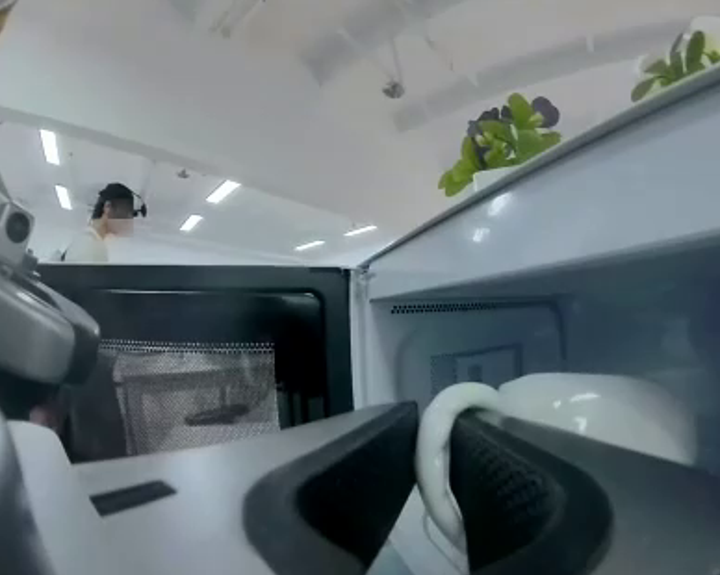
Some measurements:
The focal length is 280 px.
Query: From where this photo was taken, how far away is the spot at column 581, row 186?
Result: about 0.2 ft
Query: Depth of the spot at column 218, row 217 from the viewer?
Result: about 15.7 ft
Query: In terms of distance from the camera, by what margin does the spot at column 218, row 169 exceed the spot at column 199, row 416?
Result: about 7.3 ft
Query: What distance separates the spot at column 518, row 30 from the camera?
Result: about 6.0 ft
